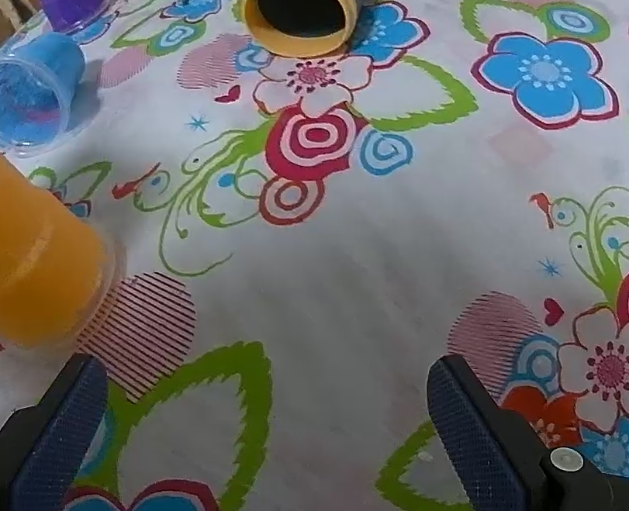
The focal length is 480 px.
farther from viewpoint pixel column 101, row 313 vs pixel column 528, row 317: pixel column 101, row 313
foreground pick, pixel column 258, row 104 vs pixel column 24, row 37: pixel column 258, row 104
pixel column 339, row 134 camera range: 226 mm
